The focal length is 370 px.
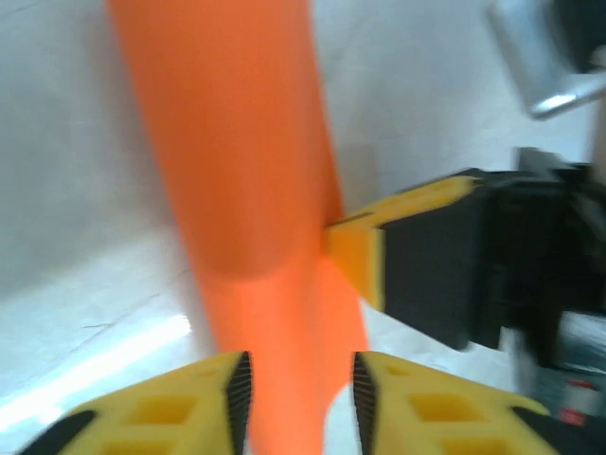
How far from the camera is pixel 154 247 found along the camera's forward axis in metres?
0.126

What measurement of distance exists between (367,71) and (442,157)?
76 mm

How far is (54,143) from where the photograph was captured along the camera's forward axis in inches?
4.06

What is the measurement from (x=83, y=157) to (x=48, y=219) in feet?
0.067

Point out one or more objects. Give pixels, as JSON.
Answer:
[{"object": "orange paper", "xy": [246, 171]}]

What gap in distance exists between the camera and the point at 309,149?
0.147 metres

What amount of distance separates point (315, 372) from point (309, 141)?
0.100 meters

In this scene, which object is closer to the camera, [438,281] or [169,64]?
[169,64]

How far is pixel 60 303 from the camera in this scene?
0.112 m

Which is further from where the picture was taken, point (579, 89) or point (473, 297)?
point (473, 297)

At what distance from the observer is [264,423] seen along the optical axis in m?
0.149

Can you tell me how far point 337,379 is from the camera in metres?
0.193

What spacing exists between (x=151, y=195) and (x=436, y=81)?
0.521 feet

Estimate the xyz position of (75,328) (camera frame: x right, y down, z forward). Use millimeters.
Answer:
(-70, 31, 116)

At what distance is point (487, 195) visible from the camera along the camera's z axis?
0.118 m

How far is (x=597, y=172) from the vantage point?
0.401 ft

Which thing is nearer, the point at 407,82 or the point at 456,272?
the point at 456,272

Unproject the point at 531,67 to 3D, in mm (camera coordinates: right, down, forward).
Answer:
(68, -47, 107)
